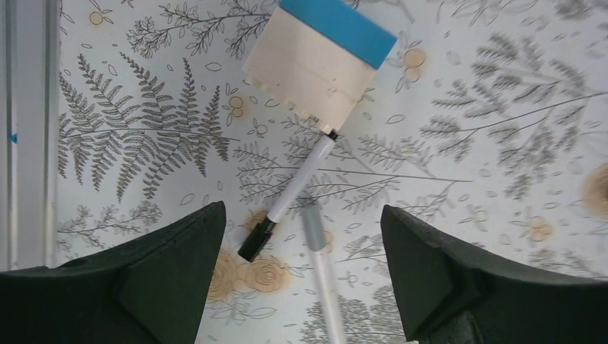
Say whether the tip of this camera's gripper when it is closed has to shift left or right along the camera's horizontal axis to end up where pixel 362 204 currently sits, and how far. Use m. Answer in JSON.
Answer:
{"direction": "right", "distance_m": 0.041}

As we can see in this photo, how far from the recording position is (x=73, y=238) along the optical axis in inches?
8.99

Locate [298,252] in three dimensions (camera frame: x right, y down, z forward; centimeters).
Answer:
(-0.5, 5.5, 21.8)

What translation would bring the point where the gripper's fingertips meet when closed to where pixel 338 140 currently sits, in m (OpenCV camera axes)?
(0.024, -0.042, 0.054)

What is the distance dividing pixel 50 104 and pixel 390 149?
0.781ft

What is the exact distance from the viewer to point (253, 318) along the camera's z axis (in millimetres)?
230

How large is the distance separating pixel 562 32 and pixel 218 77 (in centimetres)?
21.4

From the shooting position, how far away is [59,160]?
0.22 m

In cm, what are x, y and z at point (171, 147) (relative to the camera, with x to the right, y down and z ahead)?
(-9.2, -1.9, 21.1)

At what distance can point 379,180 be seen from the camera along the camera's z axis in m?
0.21

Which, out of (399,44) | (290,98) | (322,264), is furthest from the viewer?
(322,264)

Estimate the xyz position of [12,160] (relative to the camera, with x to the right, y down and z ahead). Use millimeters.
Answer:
(-215, -11, 224)

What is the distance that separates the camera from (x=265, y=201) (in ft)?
0.70

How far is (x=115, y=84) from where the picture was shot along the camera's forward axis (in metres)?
0.21

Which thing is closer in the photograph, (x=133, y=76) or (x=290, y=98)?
(x=290, y=98)

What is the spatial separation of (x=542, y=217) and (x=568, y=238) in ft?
0.08

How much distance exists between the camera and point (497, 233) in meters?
0.21

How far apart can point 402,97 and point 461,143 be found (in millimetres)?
49

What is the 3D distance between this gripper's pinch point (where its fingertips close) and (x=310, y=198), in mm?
62

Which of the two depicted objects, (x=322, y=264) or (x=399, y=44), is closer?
(x=399, y=44)

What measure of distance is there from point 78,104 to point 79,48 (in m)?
0.04

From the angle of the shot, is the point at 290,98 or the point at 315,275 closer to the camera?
the point at 290,98

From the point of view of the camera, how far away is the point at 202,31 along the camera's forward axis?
19.7 cm

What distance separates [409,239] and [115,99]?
8.19 inches

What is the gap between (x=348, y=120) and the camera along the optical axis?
0.659 feet

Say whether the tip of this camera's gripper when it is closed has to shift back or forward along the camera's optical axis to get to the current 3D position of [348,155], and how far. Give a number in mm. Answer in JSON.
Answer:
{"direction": "forward", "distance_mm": 55}

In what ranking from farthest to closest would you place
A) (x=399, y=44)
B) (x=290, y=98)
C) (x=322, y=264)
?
(x=322, y=264) > (x=399, y=44) > (x=290, y=98)
